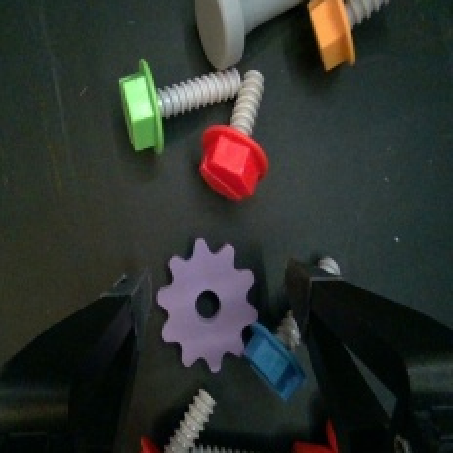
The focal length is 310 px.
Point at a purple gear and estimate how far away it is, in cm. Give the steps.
Location: (198, 336)
Opposite edges: (158, 294), (255, 315)
Apparent size = √((255 − 158)² + (315 − 294)²) = 99 px
Physical size ≈ 5.1 cm
Distance from the camera = focal length × physical size / apparent size = 310 × 5.1 / 99 = 16.0 cm
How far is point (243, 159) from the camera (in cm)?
14.1
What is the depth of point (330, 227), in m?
0.17
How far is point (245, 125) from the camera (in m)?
0.15
